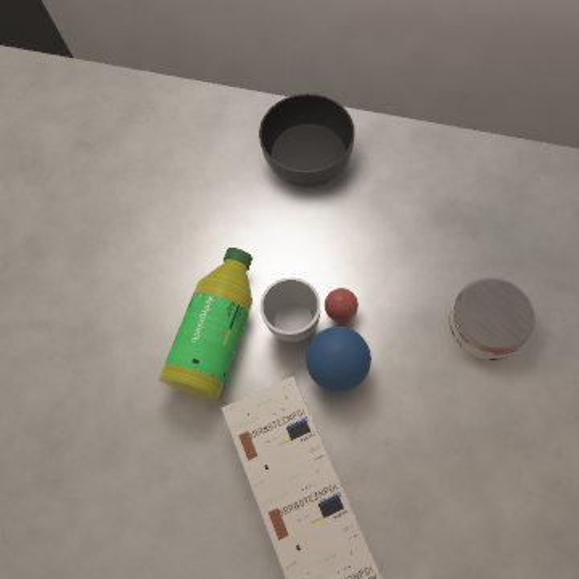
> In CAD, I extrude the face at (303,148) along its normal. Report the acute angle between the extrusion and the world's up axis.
around 0°
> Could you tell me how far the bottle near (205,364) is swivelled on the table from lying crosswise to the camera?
around 73°
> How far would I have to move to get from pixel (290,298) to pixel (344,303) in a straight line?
around 6.3 centimetres
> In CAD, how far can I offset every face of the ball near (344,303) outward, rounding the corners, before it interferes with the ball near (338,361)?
around 1.4 centimetres
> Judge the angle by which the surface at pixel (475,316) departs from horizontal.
around 0°
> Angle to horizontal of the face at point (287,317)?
around 1°
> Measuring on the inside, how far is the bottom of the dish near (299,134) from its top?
around 4.3 centimetres
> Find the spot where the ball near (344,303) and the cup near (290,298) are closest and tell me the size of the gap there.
around 0.8 centimetres
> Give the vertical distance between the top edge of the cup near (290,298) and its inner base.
around 4.9 centimetres
